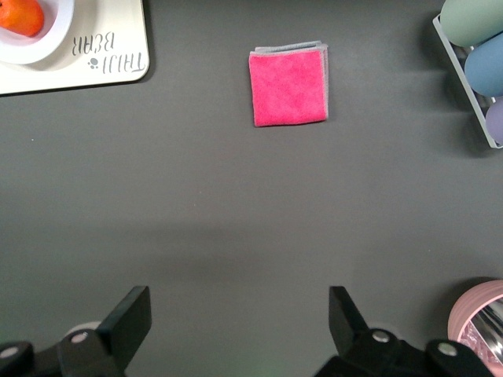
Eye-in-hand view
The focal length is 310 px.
Prompt: If this photo were printed mirror-reversed across a two-page spread, which page would the plate @ (18, 49) be on, left or right?
Response: right

Prompt: Would rotating the camera to the left push the orange @ (21, 16) further from the centre of view?
Response: no

Prompt: Does moving the orange @ (21, 16) to the image centre require decreasing its x-coordinate?
Response: no

